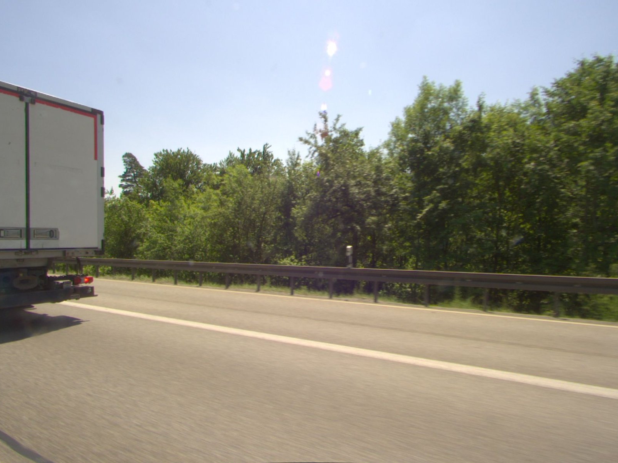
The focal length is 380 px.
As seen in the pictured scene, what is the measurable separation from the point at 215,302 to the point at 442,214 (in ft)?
34.2

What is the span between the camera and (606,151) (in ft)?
41.9

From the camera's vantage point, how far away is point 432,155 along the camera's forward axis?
49.3 ft

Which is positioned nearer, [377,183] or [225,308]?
[225,308]

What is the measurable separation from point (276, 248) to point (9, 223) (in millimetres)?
15935

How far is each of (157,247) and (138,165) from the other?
172 feet

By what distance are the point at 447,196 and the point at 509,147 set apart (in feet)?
10.8

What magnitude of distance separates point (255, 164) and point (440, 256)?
36.0 metres

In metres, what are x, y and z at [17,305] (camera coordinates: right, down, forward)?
(-4.57, 1.11, 5.92)

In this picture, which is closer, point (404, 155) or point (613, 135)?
point (613, 135)

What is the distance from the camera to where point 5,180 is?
5.86 m

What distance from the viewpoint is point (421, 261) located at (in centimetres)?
1464

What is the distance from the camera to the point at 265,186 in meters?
21.4

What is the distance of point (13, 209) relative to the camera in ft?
19.4

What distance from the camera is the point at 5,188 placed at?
19.3ft

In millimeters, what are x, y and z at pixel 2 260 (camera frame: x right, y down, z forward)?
(-4750, 426, 5855)

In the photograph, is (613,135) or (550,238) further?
(550,238)

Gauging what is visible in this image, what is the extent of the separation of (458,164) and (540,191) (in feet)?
12.5

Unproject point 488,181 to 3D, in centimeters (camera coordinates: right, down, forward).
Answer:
(807, -213, 1707)

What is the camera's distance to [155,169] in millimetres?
59198

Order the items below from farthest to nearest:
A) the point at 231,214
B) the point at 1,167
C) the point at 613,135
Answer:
the point at 231,214
the point at 613,135
the point at 1,167

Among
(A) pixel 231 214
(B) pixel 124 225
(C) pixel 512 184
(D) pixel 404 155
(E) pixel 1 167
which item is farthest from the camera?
(B) pixel 124 225

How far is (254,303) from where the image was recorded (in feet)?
29.9
